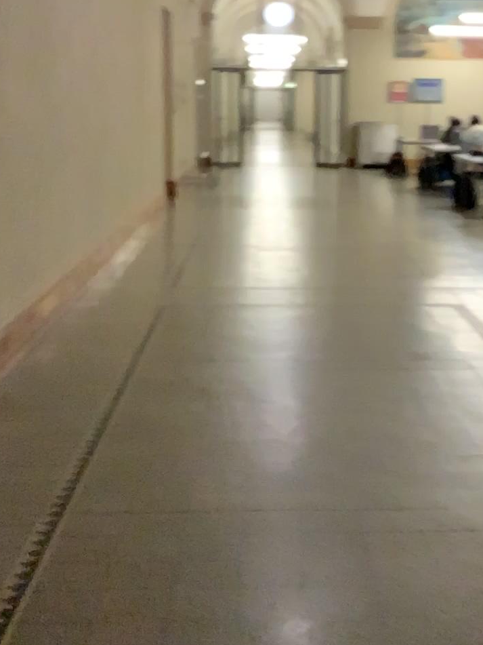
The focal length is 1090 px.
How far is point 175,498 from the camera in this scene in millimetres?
3911

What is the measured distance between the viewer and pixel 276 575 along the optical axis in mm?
3308

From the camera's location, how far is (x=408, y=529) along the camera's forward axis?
3.62m

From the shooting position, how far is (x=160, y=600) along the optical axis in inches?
125

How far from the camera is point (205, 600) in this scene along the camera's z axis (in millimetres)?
3159

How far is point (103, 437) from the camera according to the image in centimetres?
459

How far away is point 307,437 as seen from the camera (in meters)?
4.54

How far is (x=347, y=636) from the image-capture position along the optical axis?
294 cm
